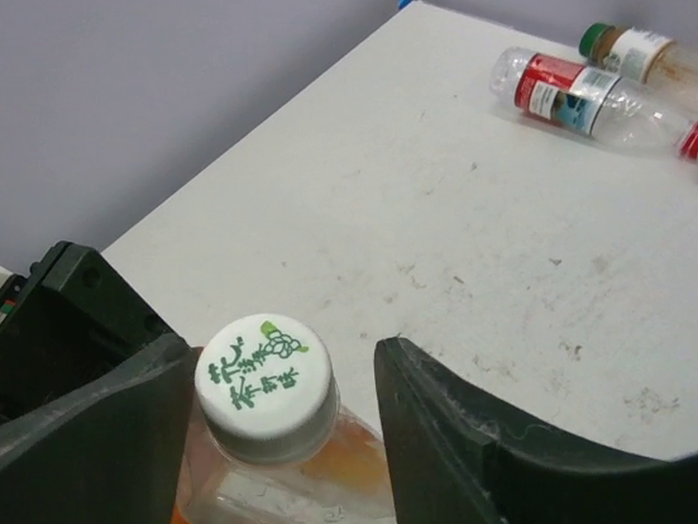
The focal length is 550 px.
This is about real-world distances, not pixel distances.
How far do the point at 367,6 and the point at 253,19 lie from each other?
0.711 ft

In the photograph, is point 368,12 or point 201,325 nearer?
point 201,325

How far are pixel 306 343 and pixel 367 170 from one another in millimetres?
584

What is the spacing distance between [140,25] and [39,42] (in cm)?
12.0

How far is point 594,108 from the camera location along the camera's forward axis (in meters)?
0.591

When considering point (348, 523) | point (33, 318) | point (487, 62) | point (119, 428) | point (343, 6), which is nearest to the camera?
point (119, 428)

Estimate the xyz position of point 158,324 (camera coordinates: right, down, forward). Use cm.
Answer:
(-8.0, 2.6, 22.4)

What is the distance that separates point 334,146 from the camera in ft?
2.372

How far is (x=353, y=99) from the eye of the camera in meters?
0.769

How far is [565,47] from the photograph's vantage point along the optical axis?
728mm

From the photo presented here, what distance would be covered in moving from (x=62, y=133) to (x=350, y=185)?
357 mm

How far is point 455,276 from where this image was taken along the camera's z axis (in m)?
0.565

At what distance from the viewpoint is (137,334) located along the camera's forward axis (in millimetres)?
212

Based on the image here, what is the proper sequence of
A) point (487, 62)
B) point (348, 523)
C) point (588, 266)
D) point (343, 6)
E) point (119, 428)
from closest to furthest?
point (119, 428)
point (348, 523)
point (588, 266)
point (487, 62)
point (343, 6)

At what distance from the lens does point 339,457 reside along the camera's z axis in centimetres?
13.4

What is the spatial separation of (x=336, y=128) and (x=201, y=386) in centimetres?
66.6

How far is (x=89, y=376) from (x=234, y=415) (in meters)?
0.127

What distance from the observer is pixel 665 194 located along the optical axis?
0.567 metres

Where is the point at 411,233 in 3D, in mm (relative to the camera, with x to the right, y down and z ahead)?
(66, -30, 610)

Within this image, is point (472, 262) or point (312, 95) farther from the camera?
point (312, 95)

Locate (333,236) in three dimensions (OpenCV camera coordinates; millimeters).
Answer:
(-20, -29, 634)

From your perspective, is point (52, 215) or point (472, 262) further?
point (52, 215)

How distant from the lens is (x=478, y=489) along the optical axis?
73mm
